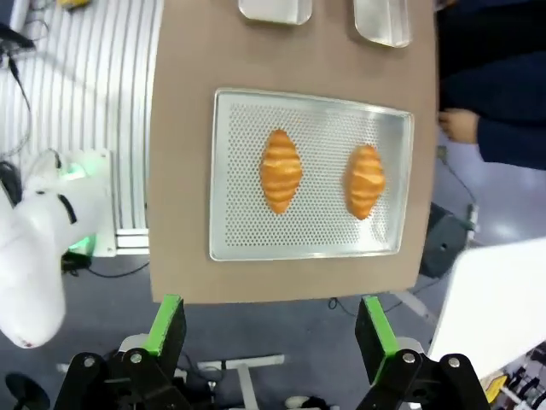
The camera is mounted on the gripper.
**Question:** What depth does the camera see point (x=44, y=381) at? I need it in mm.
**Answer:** Around 1436 millimetres.

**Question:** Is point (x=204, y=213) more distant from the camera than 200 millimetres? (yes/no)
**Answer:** Yes.

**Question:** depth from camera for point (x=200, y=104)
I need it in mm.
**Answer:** Around 503 millimetres.

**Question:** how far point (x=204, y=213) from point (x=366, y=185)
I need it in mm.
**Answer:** Around 301 millimetres.

